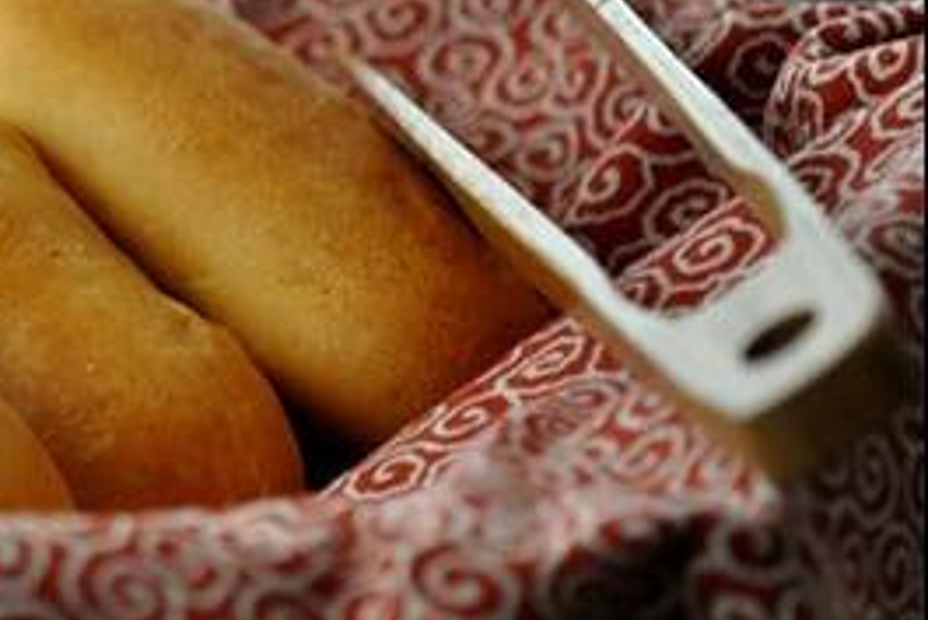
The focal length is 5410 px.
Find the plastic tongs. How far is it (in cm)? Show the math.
Pixel: (751, 331)
Endpoints: (351, 64), (863, 429)
Apparent size = √((863 − 351)² + (429 − 64)²) = 629 px
Physical size ≈ 9.7 cm
Depth = focal length × physical size / apparent size = 5410 × 9.7 / 629 = 83.4 cm
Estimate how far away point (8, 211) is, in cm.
99.6
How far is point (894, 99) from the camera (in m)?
0.956
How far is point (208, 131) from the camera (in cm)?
102.6
